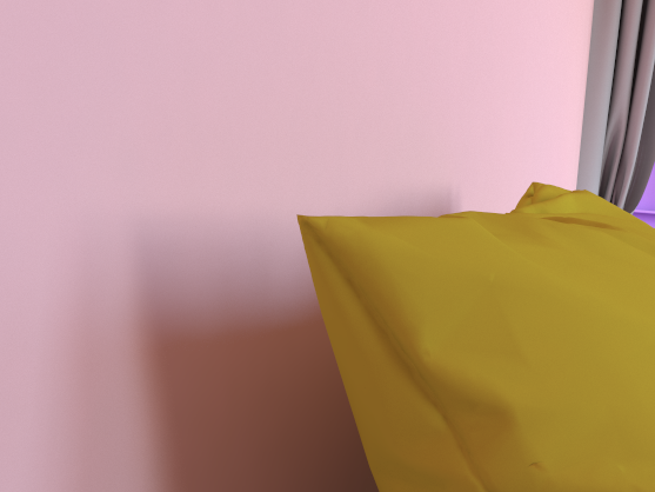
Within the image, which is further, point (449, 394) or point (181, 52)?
point (181, 52)

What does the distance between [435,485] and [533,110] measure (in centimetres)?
186

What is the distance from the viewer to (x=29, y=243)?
58cm

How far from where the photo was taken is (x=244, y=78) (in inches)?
32.2

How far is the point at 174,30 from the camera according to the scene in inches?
27.7

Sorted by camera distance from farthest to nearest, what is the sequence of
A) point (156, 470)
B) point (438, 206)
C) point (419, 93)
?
point (438, 206) → point (419, 93) → point (156, 470)

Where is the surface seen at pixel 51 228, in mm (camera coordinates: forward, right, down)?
(594, -151, -10)

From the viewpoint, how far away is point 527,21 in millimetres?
2200

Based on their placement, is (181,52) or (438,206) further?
(438,206)

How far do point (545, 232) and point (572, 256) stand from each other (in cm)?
4

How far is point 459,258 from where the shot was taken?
63cm

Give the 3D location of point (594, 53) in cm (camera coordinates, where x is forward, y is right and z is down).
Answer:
(371, 97, -70)

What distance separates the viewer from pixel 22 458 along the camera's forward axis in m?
0.59

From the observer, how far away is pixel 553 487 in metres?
0.63

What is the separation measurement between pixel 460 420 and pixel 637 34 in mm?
3366

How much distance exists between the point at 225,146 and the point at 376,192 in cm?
43

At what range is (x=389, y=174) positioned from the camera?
125cm

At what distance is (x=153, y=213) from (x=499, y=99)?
1.34m

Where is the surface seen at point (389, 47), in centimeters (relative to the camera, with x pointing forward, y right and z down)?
(120, 7, -23)

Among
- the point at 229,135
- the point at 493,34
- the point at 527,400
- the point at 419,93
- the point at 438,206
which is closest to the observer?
the point at 527,400

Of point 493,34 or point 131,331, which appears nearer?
point 131,331

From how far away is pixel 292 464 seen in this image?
102 cm

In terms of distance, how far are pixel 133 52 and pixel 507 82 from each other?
4.78 ft
